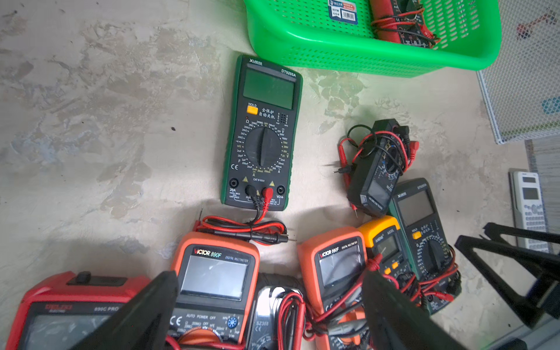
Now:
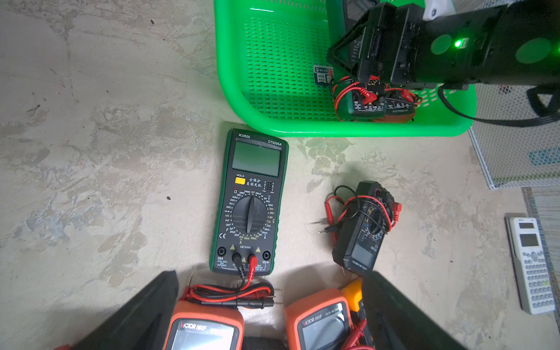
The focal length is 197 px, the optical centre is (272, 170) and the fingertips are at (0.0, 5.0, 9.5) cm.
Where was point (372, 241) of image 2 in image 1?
[388, 180]
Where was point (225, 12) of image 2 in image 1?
out of view
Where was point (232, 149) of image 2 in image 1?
[242, 76]
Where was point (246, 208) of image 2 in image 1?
[259, 140]
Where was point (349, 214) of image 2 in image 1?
[365, 152]
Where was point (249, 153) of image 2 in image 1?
[261, 82]
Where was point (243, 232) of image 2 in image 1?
[256, 164]
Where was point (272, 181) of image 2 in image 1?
[286, 113]
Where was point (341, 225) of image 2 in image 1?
[355, 167]
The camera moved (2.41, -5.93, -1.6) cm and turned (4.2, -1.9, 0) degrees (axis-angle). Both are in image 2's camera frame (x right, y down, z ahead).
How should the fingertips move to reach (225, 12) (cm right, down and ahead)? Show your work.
Match in image 1: out of view, so can't triangulate
Depth ≈ 18.9 cm
Right of the camera ≈ -4.6 cm
Down from the camera ≈ -14.2 cm
Offset = (right, down, depth) - fingertips = (-4.6, -14.2, 18.9) - (0.0, 5.0, 9.5) = (-4.6, -19.2, 9.4) cm
Between the fingers? no
